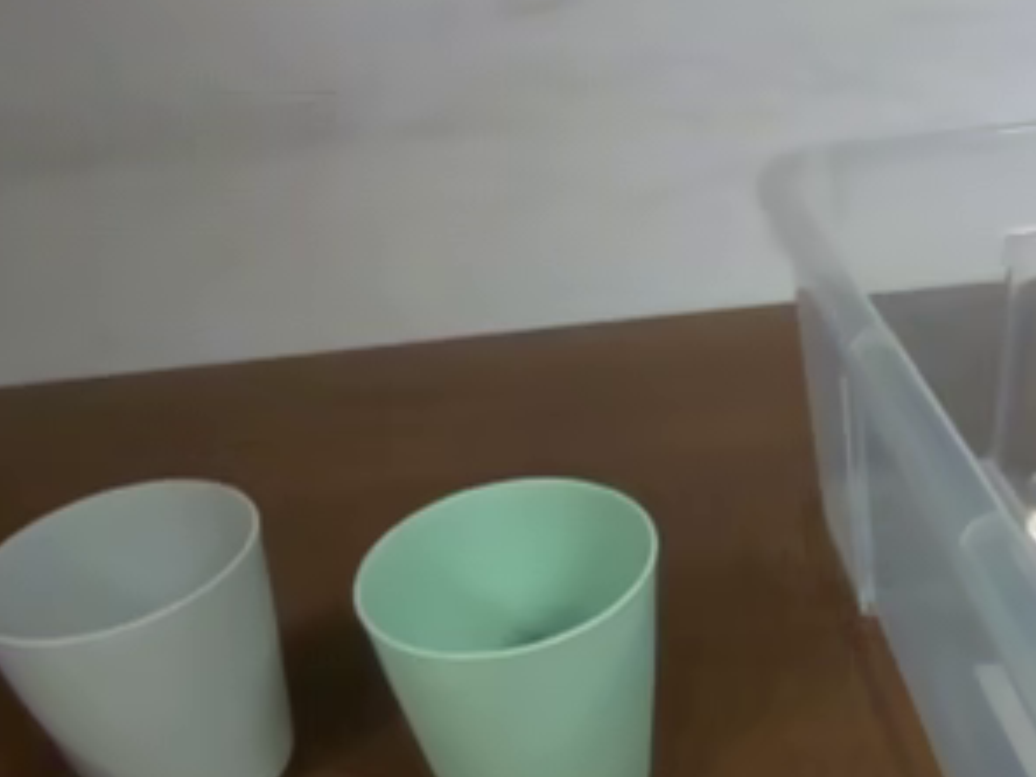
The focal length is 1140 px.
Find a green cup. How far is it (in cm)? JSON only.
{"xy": [509, 575], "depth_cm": 33.5}
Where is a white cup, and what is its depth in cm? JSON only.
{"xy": [57, 593], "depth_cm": 33.3}
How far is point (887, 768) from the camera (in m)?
0.331
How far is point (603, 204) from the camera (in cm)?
59.8
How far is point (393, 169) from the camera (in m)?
0.583
